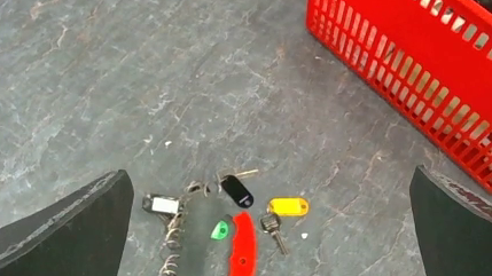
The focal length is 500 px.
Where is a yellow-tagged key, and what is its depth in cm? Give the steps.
Pixel: (284, 206)
Opposite edges: (268, 207), (307, 207)
Apparent span = 307 − 268 = 39 px
Physical span ≈ 4.7 cm
Depth = focal length × physical span / apparent span = 500 × 4.7 / 39 = 60.3 cm
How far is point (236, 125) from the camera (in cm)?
65.8
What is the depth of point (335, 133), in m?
0.677
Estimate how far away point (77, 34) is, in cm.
70.2
